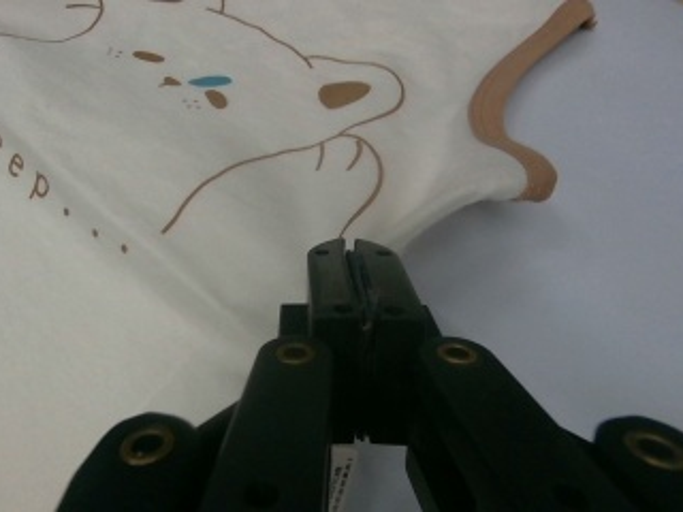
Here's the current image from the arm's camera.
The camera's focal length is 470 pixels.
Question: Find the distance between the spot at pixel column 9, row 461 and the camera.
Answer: 0.11 m.

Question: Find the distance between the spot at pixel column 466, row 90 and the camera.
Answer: 0.19 m.

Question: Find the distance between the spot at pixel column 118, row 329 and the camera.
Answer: 0.12 m.

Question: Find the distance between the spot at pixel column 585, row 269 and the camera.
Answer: 0.15 m.

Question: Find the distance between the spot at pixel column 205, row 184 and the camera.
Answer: 0.15 m.

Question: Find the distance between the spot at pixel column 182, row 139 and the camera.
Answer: 0.16 m.

